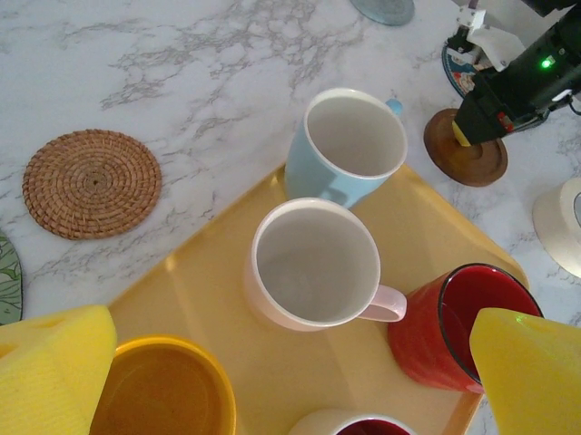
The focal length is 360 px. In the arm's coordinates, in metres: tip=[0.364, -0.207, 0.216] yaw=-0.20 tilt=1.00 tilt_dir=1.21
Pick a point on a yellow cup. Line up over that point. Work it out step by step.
Yellow cup: pixel (159, 391)
Going straight down, the gripper lands at: (227, 368)
Error right in the image: about -0.046 m
Error up in the image: about -0.018 m
Image right, in the arm's axes = (cos(yaw), sin(yaw)) = (cos(-0.20), sin(-0.20)) = (0.980, -0.199)
Image up, in the arm's axes = (-sin(yaw), cos(yaw)) = (0.199, 0.980)
Move = error right * image right + error up * image up = -0.046 * (0.980, -0.199) + (-0.018) * (0.199, 0.980) = (-0.049, -0.008) m
Target = tip + move = (0.364, -0.207) + (-0.049, -0.008) = (0.315, -0.215) m
Length of the move = sqrt((-0.049)^2 + (-0.008)^2) = 0.050 m
Lined up before moving (within 0.02 m)? 0.050 >= 0.02, so no
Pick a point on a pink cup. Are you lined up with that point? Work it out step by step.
Pink cup: pixel (313, 262)
Going straight down, the gripper lands at: (227, 368)
Error right in the image: about 0.060 m
Error up in the image: about 0.081 m
Image right, in the arm's axes = (cos(yaw), sin(yaw)) = (cos(-0.20), sin(-0.20)) = (0.980, -0.199)
Image up, in the arm's axes = (-sin(yaw), cos(yaw)) = (0.199, 0.980)
Move = error right * image right + error up * image up = 0.060 * (0.980, -0.199) + 0.081 * (0.199, 0.980) = (0.075, 0.067) m
Target = tip + move = (0.364, -0.207) + (0.075, 0.067) = (0.439, -0.140) m
Length of the move = sqrt(0.075^2 + 0.067^2) = 0.101 m
Lined up (within 0.02 m)? 0.101 >= 0.02, so no
